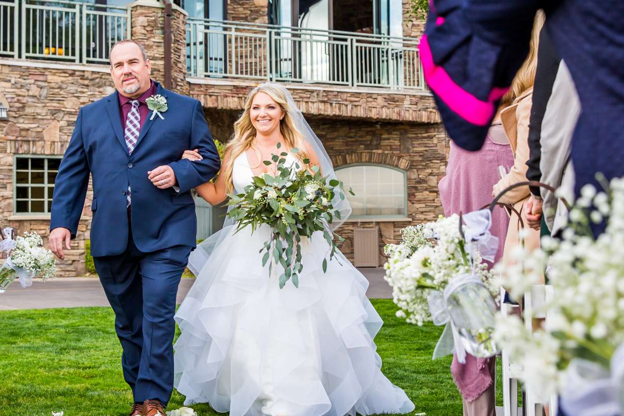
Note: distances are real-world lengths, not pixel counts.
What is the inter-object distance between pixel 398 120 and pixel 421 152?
1.29 meters

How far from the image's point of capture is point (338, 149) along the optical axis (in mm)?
23509

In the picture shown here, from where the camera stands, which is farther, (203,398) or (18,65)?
(18,65)

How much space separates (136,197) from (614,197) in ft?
15.7

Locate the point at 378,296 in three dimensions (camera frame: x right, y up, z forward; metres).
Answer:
(0.96, -1.29, 14.81)

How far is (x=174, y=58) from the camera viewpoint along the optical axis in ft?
63.5

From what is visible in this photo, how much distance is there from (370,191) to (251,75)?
4.38 metres

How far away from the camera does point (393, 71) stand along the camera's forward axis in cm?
2296

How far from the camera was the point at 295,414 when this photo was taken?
5631mm

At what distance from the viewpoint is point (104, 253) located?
5794 mm

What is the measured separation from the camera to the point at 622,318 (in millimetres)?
1226

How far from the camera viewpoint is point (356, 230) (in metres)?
23.3

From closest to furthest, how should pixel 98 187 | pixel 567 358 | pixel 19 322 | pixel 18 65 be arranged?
1. pixel 567 358
2. pixel 98 187
3. pixel 19 322
4. pixel 18 65

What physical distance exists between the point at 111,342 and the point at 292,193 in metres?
4.63

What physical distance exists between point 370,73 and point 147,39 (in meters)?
6.05

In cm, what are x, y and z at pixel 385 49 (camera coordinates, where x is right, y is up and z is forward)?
(166, 361, 2292)

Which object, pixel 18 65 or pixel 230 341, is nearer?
pixel 230 341

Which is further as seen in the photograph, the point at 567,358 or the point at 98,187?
the point at 98,187

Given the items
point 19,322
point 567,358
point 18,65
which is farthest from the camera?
point 18,65

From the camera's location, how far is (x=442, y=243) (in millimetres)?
2059

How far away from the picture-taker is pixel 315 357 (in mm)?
5793

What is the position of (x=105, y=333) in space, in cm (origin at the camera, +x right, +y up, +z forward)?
(-219, -133, 1062)

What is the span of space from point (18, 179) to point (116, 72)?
1305 cm
